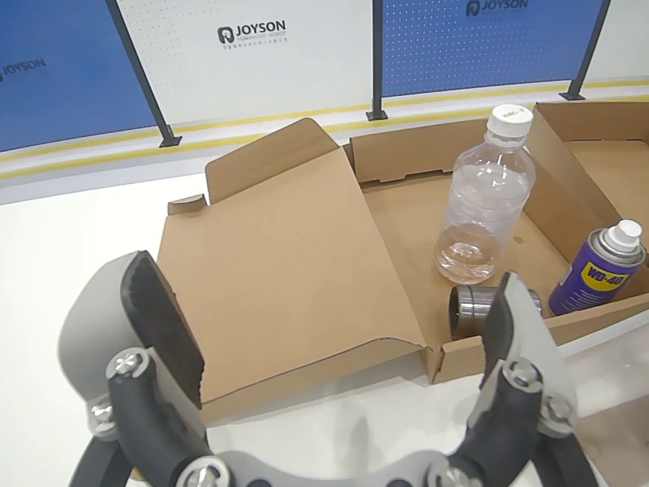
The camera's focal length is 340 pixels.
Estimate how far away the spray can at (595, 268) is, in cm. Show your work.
Physical size ~ 4.2 cm
Endpoints: (577, 253), (618, 288)
Apparent size = sqrt((618 - 577)**2 + (288 - 253)**2) = 54 px
Depth = focal length * physical size / apparent size = 340 * 4.2 / 54 = 26.4 cm
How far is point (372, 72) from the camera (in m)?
2.148
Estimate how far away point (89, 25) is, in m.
1.803
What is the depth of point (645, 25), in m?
1.979
